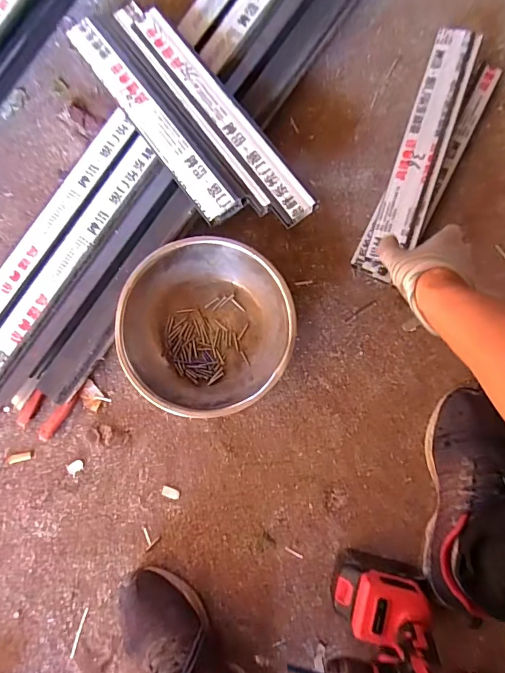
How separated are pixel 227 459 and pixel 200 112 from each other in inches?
19.28

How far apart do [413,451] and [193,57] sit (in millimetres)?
645

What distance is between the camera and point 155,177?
0.606 meters

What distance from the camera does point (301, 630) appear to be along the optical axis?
1.948ft

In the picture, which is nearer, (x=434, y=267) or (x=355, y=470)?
(x=434, y=267)

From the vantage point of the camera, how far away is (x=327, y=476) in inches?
24.08

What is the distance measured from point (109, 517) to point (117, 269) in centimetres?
35.8

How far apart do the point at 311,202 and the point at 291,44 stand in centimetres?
26.0

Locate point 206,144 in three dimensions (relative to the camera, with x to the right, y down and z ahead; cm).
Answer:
(-6.3, -26.3, 58.2)

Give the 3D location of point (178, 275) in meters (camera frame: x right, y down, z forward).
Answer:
(-0.111, -0.091, 0.638)

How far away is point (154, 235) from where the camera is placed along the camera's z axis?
60.1 centimetres

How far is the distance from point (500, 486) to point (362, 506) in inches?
7.11

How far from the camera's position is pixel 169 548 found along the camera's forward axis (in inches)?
23.96

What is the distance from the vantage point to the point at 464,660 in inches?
22.57

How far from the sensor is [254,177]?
56.6 centimetres

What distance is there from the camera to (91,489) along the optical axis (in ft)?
2.033

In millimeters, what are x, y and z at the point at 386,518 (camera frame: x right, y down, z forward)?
(190, 260, 604)

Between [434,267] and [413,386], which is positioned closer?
[434,267]

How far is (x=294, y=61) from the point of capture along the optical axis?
61.5cm

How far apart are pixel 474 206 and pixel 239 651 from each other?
2.373ft
